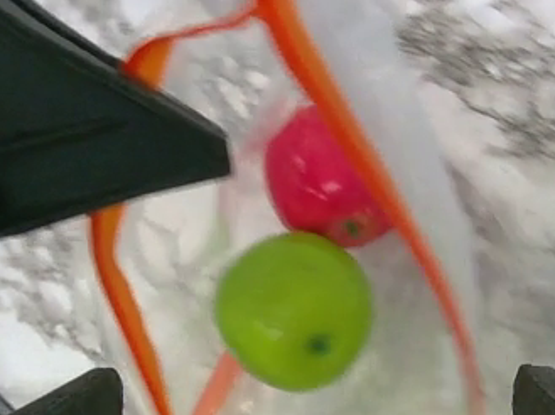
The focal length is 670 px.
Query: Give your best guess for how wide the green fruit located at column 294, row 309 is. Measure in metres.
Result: Around 0.073 m, I'd say.
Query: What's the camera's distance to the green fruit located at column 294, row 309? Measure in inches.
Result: Around 11.8 in.
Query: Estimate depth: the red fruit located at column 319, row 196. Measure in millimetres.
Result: Somewhere near 327 mm.
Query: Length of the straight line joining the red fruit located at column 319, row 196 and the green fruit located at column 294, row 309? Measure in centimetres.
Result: Looks like 6.2 cm.
